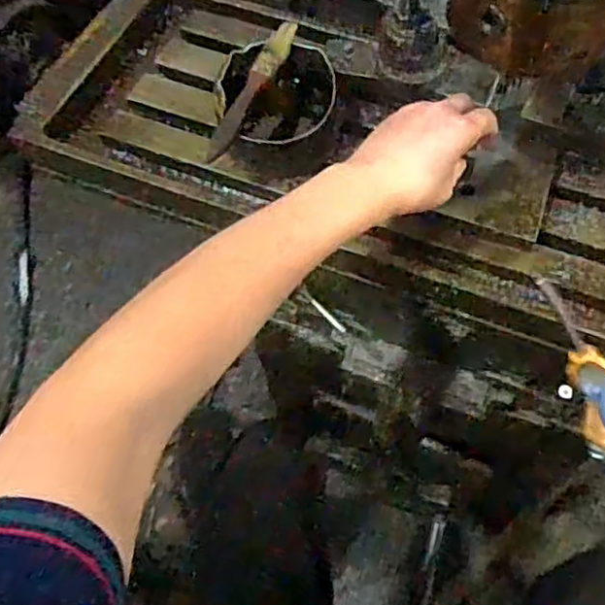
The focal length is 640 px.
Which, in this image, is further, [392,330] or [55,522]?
[392,330]

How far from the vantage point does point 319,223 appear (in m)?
0.384

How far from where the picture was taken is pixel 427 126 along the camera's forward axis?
0.419 metres

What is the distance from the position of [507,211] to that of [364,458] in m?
0.297

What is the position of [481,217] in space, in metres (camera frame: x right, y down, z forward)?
(0.147, -0.071, 0.508)

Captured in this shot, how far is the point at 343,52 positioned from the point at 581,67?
21.1 cm

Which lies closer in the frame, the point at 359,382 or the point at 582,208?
the point at 582,208

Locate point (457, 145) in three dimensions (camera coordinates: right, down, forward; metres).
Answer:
(0.107, -0.108, 0.421)

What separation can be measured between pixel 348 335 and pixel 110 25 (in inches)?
15.66

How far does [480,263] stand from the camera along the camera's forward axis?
1.688 feet

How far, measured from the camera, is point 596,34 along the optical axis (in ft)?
1.601

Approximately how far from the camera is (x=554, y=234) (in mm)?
505

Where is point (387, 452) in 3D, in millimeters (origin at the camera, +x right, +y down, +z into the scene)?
(89, 145, 665)

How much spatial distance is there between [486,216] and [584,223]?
85 millimetres

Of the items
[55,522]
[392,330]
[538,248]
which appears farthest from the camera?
[392,330]

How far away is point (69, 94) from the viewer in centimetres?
63.4

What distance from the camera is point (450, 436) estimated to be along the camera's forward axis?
65.6cm

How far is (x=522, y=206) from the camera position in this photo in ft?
1.657

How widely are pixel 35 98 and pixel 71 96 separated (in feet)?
0.107

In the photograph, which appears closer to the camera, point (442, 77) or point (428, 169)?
point (428, 169)

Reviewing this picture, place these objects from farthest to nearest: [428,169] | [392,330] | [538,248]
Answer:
[392,330] → [538,248] → [428,169]

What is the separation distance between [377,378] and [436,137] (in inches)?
12.14

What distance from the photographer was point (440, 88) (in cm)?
53.4
